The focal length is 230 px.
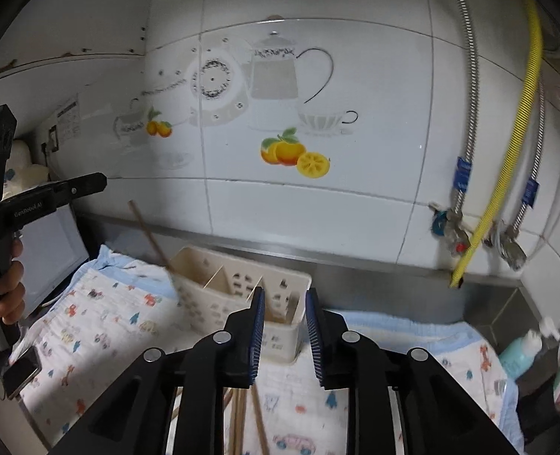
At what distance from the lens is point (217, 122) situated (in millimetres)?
313

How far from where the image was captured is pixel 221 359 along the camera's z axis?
0.07m

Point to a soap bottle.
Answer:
(522, 352)

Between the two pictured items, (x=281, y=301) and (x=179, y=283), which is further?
(x=281, y=301)

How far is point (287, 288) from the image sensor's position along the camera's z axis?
0.30 meters

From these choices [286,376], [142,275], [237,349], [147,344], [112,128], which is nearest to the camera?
[237,349]

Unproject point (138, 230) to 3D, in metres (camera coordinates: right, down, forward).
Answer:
(-0.310, 0.003, 0.436)

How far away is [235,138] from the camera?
1.050 ft

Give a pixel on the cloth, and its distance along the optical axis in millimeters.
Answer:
(97, 319), 336 millimeters

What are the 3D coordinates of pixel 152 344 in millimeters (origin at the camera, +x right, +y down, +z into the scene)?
(-223, 200, 317)

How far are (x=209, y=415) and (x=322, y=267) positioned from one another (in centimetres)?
32.7

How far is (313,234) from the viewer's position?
0.36 m

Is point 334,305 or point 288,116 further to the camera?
point 334,305

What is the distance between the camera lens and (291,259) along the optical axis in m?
0.37

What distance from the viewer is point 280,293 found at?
30.5 centimetres

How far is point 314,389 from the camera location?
266 millimetres

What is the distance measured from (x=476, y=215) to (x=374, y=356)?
34.8cm

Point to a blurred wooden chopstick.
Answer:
(149,237)

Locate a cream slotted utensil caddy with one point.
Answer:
[242, 293]

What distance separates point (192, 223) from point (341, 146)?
30.1 cm

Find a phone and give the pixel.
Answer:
(20, 371)

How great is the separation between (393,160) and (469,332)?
0.35 m
